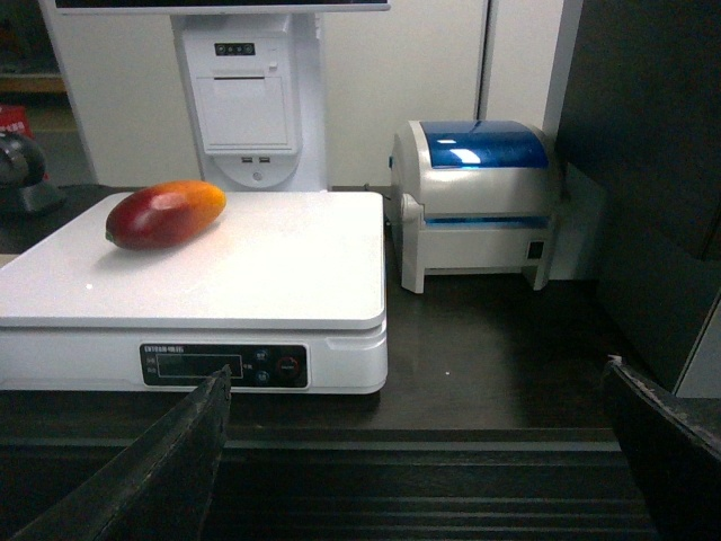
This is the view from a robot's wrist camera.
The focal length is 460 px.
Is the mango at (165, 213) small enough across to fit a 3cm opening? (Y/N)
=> N
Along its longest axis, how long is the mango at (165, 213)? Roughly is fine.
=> Around 12cm, longest side.
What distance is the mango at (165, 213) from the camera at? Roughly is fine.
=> It's about 41cm away.
